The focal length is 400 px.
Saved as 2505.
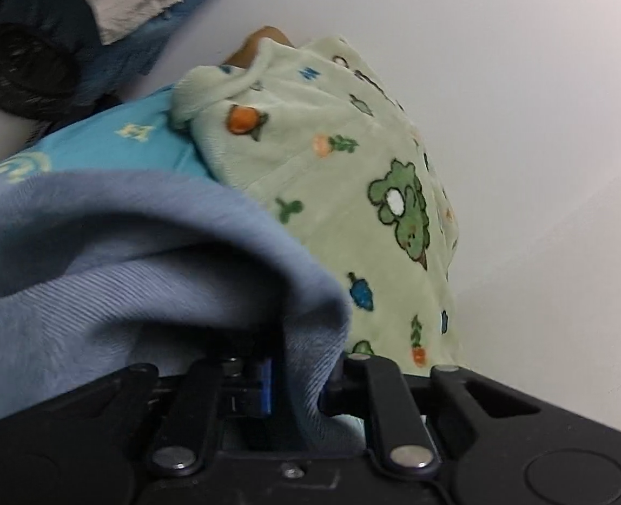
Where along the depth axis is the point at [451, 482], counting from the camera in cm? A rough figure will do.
The estimated depth of the point at [451, 482] from the camera is 5 centimeters.
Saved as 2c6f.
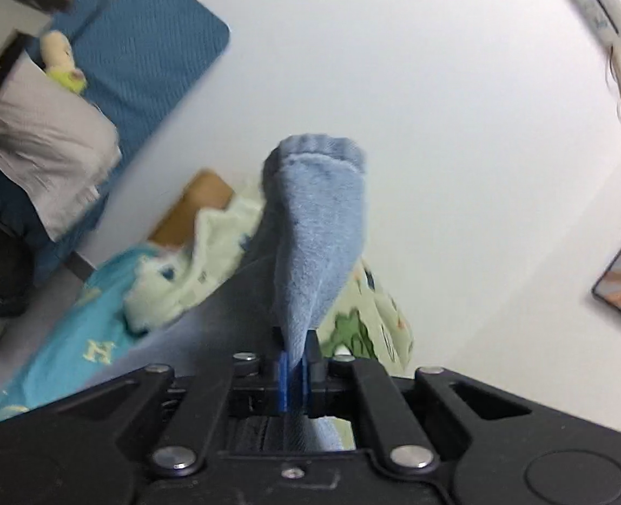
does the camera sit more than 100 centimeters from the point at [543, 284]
Yes.
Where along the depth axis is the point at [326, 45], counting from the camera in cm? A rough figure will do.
The point at [326, 45] sits 101 centimeters from the camera.
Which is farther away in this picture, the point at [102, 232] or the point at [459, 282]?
Comparing the point at [102, 232] with the point at [459, 282], the object at greater depth is the point at [459, 282].
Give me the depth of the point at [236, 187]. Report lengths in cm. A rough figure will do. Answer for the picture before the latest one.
The z-distance from the camera to the point at [236, 187] is 52 centimeters.
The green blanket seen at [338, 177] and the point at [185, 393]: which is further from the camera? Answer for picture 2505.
Comparing the point at [185, 393] and the green blanket seen at [338, 177], the more distant object is the green blanket seen at [338, 177].
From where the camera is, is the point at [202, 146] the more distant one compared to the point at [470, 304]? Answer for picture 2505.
No.
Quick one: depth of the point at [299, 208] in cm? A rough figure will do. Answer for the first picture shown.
The camera is separated from the point at [299, 208] by 55 centimeters.
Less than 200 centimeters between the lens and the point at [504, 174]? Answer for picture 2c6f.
Yes.
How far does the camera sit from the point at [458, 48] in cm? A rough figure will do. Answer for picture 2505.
The point at [458, 48] lies at roughly 98 centimeters from the camera.
